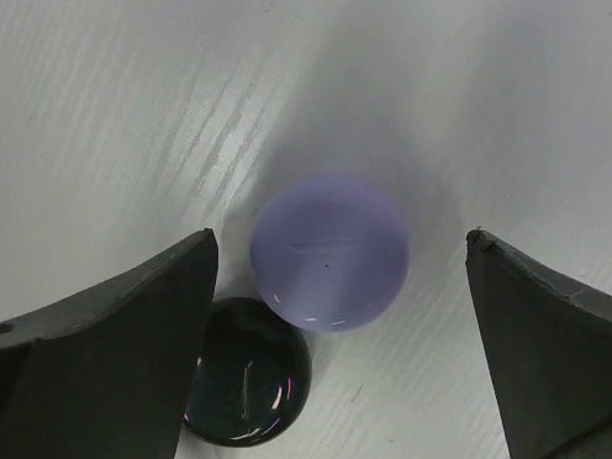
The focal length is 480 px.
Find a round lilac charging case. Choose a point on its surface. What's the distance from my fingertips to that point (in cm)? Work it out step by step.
Where the fingertips would meet: at (340, 240), depth: about 14.9 cm
Round lilac charging case: at (328, 239), depth: about 14.1 cm
Forward = object depth - fingertip depth = 14.1 - 14.9 = -0.8 cm
Right of the fingertips: about -0.3 cm
Down from the fingertips: about -0.1 cm
Distance = sqrt(forward^2 + right^2 + down^2) = sqrt((-0.8)^2 + (-0.3)^2 + (-0.1)^2) = 0.9 cm
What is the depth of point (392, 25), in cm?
14.7
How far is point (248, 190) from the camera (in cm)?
15.7
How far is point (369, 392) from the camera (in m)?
0.168
